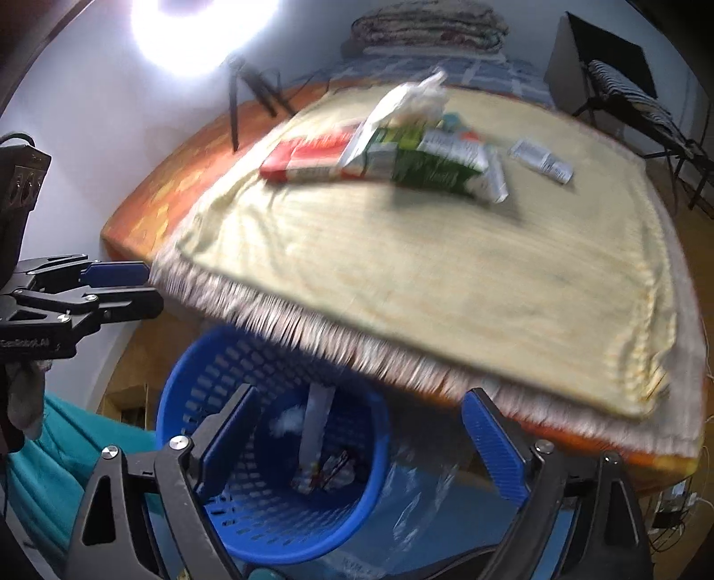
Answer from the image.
Prompt: What's the z-distance of the crumpled white tissue near [285, 420] from the camera? Answer in a sentence.
Response: Its depth is about 43 cm.

Prompt: From this vantage point, how far off is the small white sachet near [540, 164]? Tell me briefly.
Response: Around 23 cm.

Prompt: I need the depth offset of the long white wrapper near [314, 428] relative to the green carton near [428, 164], please. Tell me briefly.
Response: About 21 cm.

Prompt: Find the distance between the white plastic bag near [411, 104] and the camera. Tell me briefly.
Response: 21 cm, roughly.

